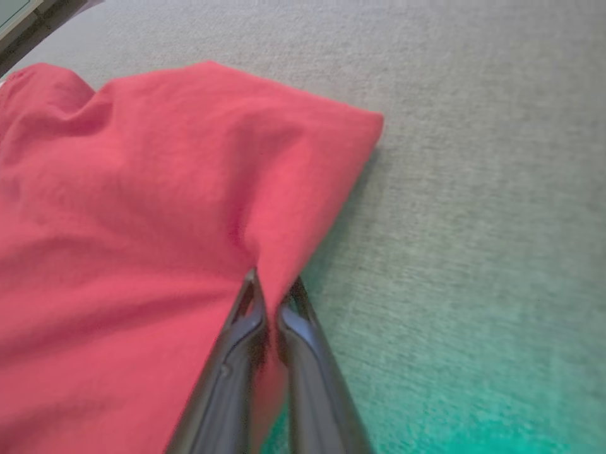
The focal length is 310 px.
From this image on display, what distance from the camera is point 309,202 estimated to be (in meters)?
0.09

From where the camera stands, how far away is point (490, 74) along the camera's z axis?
120mm

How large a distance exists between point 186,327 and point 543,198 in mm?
110

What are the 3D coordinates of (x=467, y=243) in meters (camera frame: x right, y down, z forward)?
(0.046, 0.005, 0.092)

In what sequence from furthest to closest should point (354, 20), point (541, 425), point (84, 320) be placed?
point (354, 20) → point (84, 320) → point (541, 425)

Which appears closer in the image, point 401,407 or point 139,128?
point 401,407

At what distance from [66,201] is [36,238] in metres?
0.02

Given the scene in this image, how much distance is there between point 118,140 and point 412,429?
13.0 cm

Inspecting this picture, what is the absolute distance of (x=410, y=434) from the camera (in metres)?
0.07

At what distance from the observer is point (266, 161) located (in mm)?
100

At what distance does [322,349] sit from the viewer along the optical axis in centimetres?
6.8

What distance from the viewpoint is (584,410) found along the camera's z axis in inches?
2.70

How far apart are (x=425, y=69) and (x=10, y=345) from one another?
186mm

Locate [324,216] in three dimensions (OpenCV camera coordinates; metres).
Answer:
(0.006, -0.003, 0.093)

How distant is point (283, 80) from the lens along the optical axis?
14.9 centimetres

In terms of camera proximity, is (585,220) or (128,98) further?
(128,98)

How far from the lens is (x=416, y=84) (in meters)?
0.13

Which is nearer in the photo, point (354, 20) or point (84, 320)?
point (84, 320)

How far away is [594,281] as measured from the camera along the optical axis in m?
0.08

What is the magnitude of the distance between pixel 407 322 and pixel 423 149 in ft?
0.19

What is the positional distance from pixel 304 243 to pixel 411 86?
7.9 cm

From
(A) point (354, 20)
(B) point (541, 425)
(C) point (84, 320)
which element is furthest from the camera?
(A) point (354, 20)

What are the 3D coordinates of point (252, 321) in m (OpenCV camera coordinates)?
(-0.013, 0.024, 0.076)
